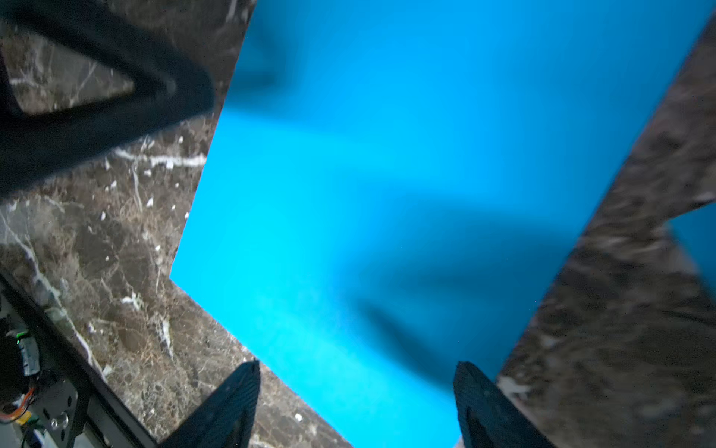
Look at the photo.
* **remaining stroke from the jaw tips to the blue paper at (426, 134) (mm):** 53
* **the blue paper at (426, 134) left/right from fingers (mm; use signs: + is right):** +31
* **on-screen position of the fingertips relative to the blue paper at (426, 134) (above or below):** below
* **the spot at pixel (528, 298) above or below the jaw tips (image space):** above
